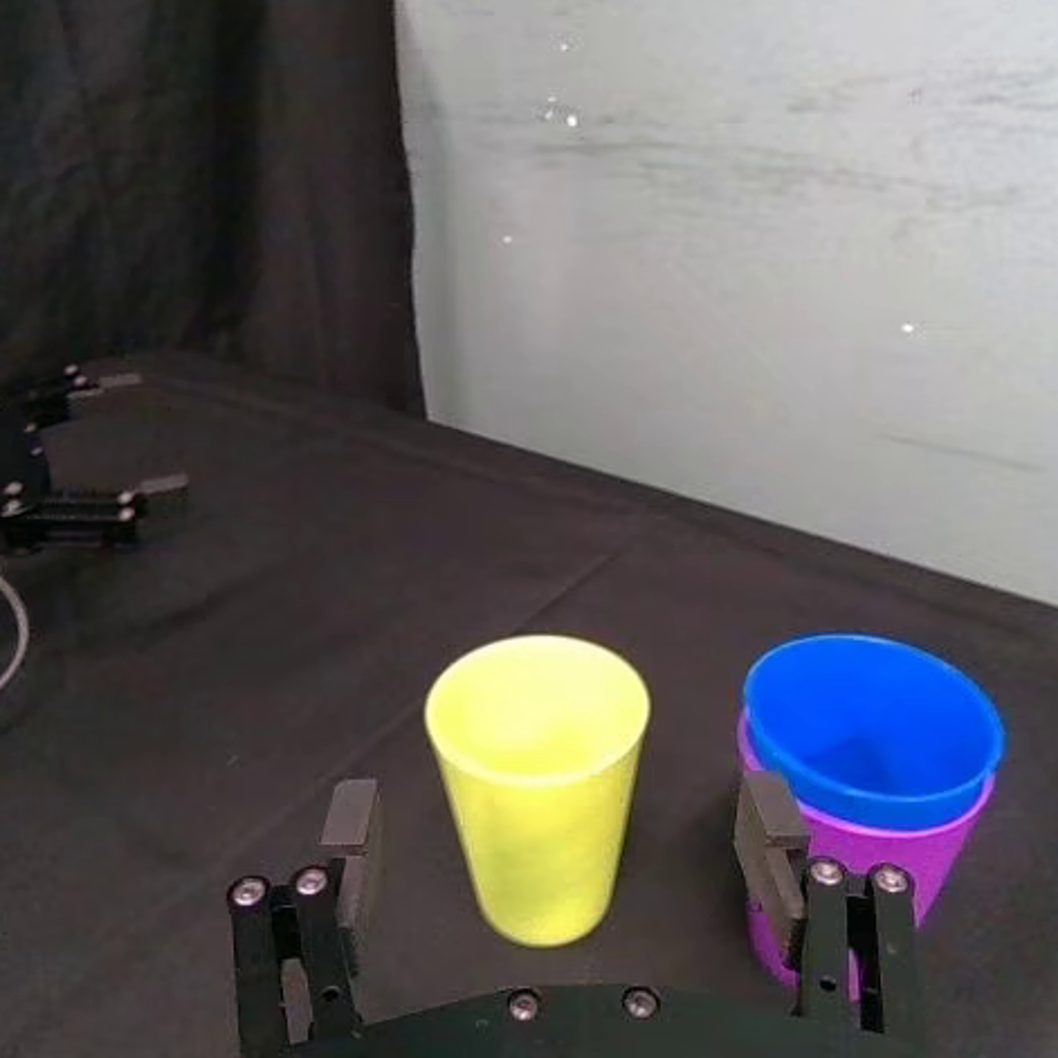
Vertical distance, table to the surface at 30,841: 0.0 in
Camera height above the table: 9.9 in
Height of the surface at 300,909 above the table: 5.5 in
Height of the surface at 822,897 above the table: 5.4 in
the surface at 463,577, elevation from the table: 0.0 in
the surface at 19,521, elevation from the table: 3.6 in
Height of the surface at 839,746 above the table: 2.2 in
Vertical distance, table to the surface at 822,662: 3.4 in
